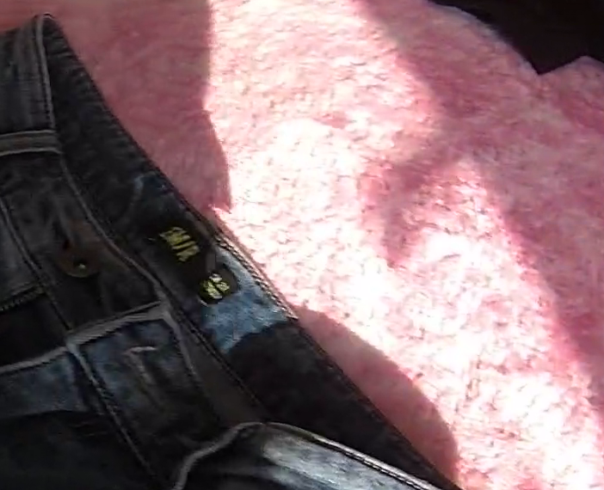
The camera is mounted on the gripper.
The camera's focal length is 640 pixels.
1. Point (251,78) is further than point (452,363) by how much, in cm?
7.4
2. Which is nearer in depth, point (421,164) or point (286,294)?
point (286,294)
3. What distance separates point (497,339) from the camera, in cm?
25.3
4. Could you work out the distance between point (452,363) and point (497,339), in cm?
2.4
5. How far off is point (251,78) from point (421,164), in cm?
9.4
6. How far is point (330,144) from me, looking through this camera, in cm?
30.0
